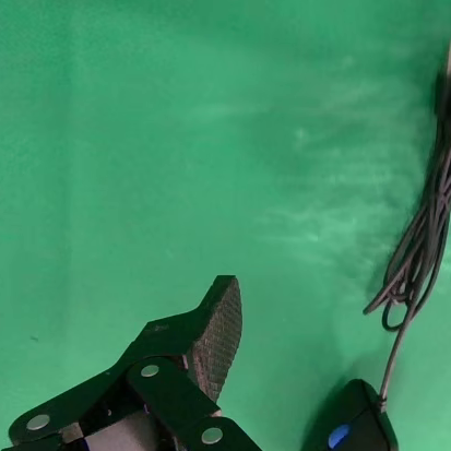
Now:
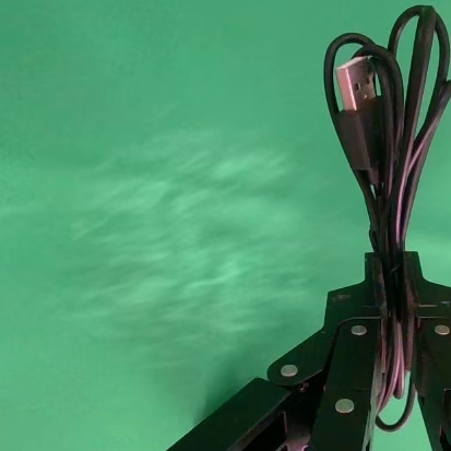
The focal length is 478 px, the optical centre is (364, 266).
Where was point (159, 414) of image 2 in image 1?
[359, 358]
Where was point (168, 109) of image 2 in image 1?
out of view
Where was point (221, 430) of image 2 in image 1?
on the gripper
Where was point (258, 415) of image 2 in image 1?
on the gripper
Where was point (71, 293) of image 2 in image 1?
[281, 223]
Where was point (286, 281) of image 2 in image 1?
out of view
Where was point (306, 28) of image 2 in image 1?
out of view
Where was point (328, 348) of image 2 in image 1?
on the gripper
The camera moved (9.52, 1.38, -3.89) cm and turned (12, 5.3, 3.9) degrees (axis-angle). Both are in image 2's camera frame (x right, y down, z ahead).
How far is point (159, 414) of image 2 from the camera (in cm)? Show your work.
In image 1: (359, 358)
Lens distortion: small
Corrected for the turn = (359, 358) rotated by (-12, -5.3, -3.9) degrees = (323, 470)
Disparity in x = 323 - 159 = 164 px
Pixels from centre = 323 - 364 = -41 px
Depth = (focal length × move right - pixels from centre × move ahead) / disparity = (478 × 9.52 - (-41) × (-3.89)) / 164 = (4550.56 - 159.49) / 164 = 4391.07 / 164 = 26.8 cm
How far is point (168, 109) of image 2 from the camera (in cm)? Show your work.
In image 1: out of view, so can't triangulate
Depth ≈ 23.4 cm
